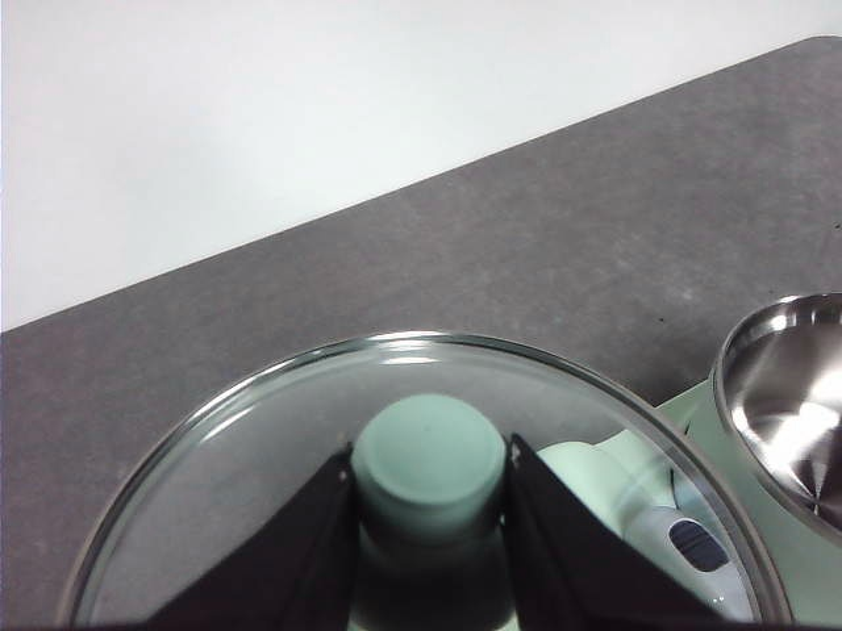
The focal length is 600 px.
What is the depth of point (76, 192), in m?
0.49
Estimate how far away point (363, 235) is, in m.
0.60
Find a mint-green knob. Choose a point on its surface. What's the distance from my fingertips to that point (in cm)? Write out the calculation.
Where the fingertips would meet: pixel (435, 459), depth: about 12.3 cm
Mint-green knob: pixel (428, 459), depth: about 10.7 cm
Forward = object depth - fingertip depth = 10.7 - 12.3 = -1.6 cm
Right of the fingertips: about -0.2 cm
Down from the fingertips: about -0.4 cm
Total distance = sqrt(forward^2 + right^2 + down^2) = sqrt((-1.6)^2 + (-0.2)^2 + (-0.4)^2) = 1.7 cm
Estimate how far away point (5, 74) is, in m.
0.41
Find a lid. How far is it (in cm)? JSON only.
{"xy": [238, 459], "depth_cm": 16.3}
